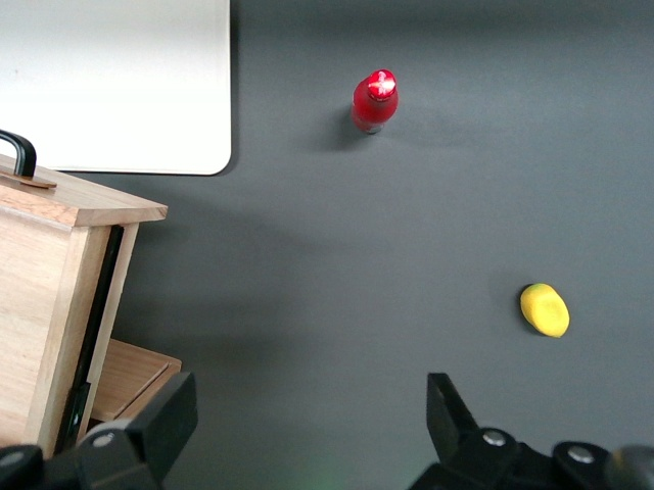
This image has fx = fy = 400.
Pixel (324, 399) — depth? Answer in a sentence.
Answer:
From the lens, pixel (324, 399) is about 62.6 centimetres away.
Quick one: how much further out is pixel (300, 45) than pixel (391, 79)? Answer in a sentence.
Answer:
Relative to pixel (391, 79), pixel (300, 45) is further back by 14.9 centimetres.
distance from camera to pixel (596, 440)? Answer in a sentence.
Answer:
The camera sees pixel (596, 440) at a depth of 63.5 centimetres.
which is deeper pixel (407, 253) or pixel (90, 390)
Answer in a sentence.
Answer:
From the camera's viewpoint, the farther of pixel (407, 253) and pixel (90, 390) is pixel (407, 253).
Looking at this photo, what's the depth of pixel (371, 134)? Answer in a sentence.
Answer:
The z-distance from the camera to pixel (371, 134) is 56.1 centimetres.
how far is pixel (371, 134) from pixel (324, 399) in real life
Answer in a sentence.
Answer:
The distance separating pixel (324, 399) and pixel (371, 134) is roughly 41.6 centimetres.
